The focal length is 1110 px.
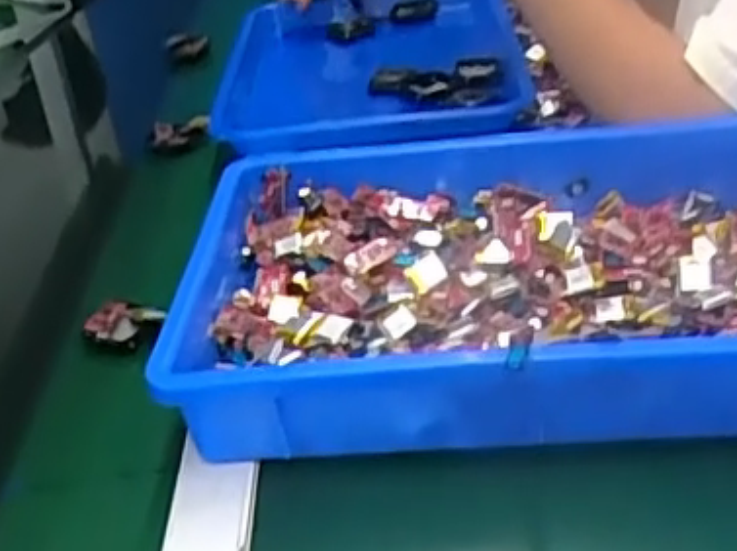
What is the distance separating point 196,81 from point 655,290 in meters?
0.63

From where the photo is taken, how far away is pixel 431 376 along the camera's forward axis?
0.52 m

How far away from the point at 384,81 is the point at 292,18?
19.3 centimetres

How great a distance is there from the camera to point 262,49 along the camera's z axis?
1070 mm

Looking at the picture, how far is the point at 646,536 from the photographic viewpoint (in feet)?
1.65

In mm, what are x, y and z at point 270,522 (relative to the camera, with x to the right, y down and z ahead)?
(-46, 117, 532)

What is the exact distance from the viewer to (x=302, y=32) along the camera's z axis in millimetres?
1059

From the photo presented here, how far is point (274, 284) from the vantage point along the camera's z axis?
2.150ft

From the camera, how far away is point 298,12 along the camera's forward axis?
105.9cm

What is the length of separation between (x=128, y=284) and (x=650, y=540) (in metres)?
0.64

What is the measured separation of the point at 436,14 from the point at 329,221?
1.484 feet

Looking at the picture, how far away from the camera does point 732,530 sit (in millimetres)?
498

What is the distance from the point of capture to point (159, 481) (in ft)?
1.88

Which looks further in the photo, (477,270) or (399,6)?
(399,6)

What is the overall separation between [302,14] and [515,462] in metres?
0.63

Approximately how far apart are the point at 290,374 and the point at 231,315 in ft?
0.35

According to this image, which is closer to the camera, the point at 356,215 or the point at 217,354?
the point at 217,354

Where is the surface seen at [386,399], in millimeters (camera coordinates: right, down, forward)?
(8, 59, 531)

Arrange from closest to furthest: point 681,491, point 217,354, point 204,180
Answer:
point 681,491 < point 217,354 < point 204,180

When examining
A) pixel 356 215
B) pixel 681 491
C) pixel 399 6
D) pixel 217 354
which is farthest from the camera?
pixel 399 6

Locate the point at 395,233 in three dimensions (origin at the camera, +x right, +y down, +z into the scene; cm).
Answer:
(1.7, -2.7, 69.6)

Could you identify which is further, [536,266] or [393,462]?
[536,266]

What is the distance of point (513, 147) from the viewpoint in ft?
2.33
